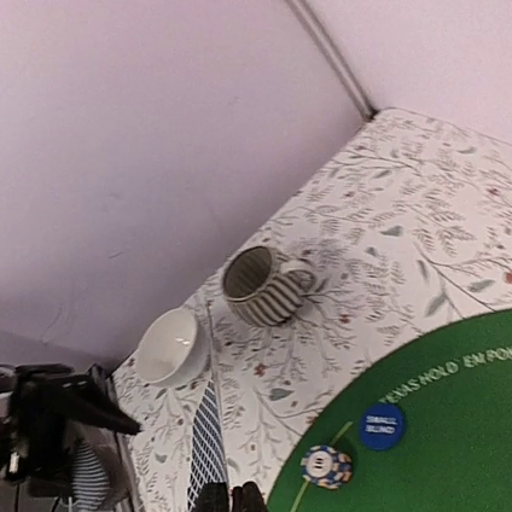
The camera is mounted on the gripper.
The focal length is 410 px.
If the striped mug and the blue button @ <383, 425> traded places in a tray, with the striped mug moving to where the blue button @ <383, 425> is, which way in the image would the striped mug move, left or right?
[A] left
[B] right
B
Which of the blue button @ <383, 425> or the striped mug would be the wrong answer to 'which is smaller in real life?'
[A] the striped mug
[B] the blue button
A
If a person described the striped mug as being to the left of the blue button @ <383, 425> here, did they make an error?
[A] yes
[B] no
B
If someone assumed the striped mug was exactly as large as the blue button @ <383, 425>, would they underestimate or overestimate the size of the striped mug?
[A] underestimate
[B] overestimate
A
